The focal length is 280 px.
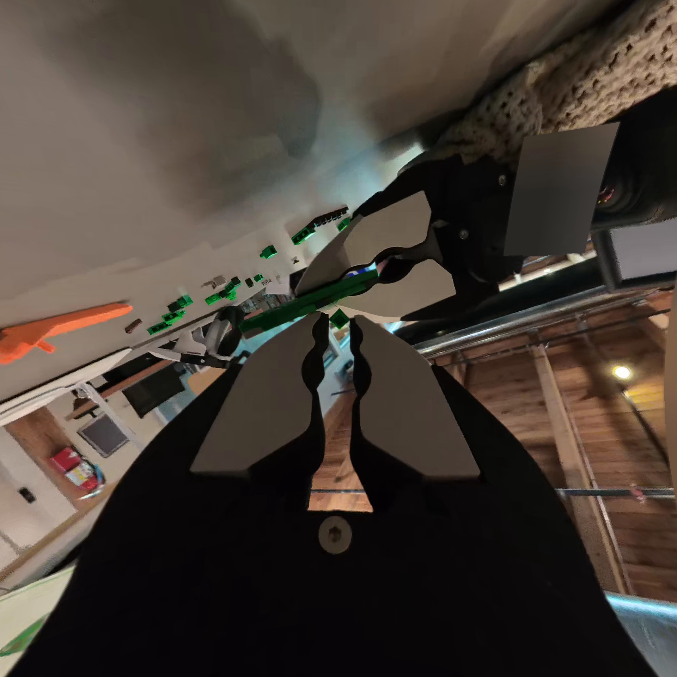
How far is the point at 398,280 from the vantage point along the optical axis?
16.3cm

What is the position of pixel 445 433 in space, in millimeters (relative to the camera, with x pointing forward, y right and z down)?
(71, 27, 24)

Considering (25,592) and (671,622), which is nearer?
(25,592)

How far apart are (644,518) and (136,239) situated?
3.39 m

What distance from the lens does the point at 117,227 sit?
10.4 cm

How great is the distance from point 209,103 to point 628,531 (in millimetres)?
3333

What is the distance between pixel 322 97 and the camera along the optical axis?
0.10 meters

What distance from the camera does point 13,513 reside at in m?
2.41

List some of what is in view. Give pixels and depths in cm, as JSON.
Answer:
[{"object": "small green brick", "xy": [337, 317], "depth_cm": 16.2}, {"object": "plate", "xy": [307, 304], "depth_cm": 12.0}]

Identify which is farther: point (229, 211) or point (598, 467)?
point (598, 467)

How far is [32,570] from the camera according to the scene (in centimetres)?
28.8

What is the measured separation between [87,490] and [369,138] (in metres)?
2.54

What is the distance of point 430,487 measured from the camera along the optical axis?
5.8 cm

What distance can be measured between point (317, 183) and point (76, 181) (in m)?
0.12

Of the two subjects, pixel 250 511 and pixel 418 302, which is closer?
pixel 250 511

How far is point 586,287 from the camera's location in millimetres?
3904

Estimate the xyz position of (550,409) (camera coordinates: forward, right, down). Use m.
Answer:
(3.233, 2.414, 0.805)

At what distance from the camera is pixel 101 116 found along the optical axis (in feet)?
0.20
